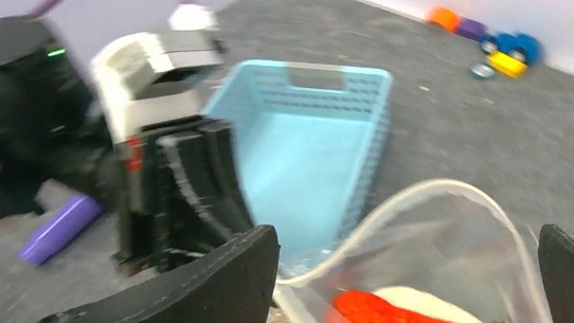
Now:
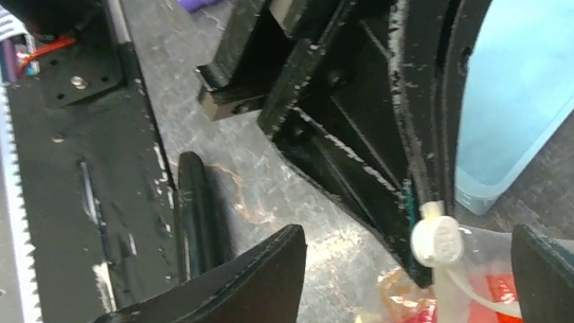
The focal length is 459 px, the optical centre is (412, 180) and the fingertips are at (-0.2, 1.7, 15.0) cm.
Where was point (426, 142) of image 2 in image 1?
[232, 228]
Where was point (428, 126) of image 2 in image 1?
[229, 221]
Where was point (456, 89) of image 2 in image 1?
[239, 201]
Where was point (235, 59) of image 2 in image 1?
[129, 240]
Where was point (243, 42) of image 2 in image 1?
[129, 230]
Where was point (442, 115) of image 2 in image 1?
[235, 214]
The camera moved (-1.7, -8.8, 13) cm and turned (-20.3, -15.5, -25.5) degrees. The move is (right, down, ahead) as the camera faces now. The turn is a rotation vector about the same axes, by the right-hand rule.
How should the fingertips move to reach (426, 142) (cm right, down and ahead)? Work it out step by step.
Same point in image 1: (232, 228)
Lens distortion: small
With the camera's turn undone = (232, 228) rotated by (20.3, 15.5, 25.5) degrees = (389, 14)
Parallax in y = 14 - 142 = -128 px
Pixels from centre = 14 - 180 = -166 px
Depth = (focal length · move down - pixels from centre · move ahead) / parallax = (459 · (-8.8) - (-166) · 13) / (-128) = (-4039.2 - (-2158)) / (-128) = -1881.2 / (-128) = 14.7 cm
Right of the camera = (x - centre x) · depth / focal length = (426 - 412) · 14.7 / 459 = 0.4 cm
Down from the camera = (y - centre y) · depth / focal length = (142 - 180) · 14.7 / 459 = -1.2 cm
From the fingertips = (right, down, depth) - fingertips = (0.4, -1.2, 14.7) - (-0.2, 1.7, 15.0) = (0.6, -2.9, -0.3) cm
Would closing now pinch that exact spot? no
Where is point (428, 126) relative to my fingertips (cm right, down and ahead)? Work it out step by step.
Same point in image 1: (229, 221)
Lens distortion: small
With the camera's turn undone = (229, 221) rotated by (20.3, 15.5, 25.5) degrees = (389, 6)
Parallax in y = 6 - 126 = -120 px
Pixels from centre = 6 - 180 = -174 px
Depth = (focal length · move down - pixels from centre · move ahead) / parallax = (459 · (-8.8) - (-174) · 13) / (-120) = (-4039.2 - (-2262)) / (-120) = -1777.2 / (-120) = 14.8 cm
Right of the camera = (x - centre x) · depth / focal length = (428 - 412) · 14.8 / 459 = 0.5 cm
Down from the camera = (y - centre y) · depth / focal length = (126 - 180) · 14.8 / 459 = -1.7 cm
From the fingertips = (right, down, depth) - fingertips = (0.5, -1.7, 14.8) - (-0.2, 1.7, 15.0) = (0.7, -3.4, -0.2) cm
Would closing now pinch that exact spot? no
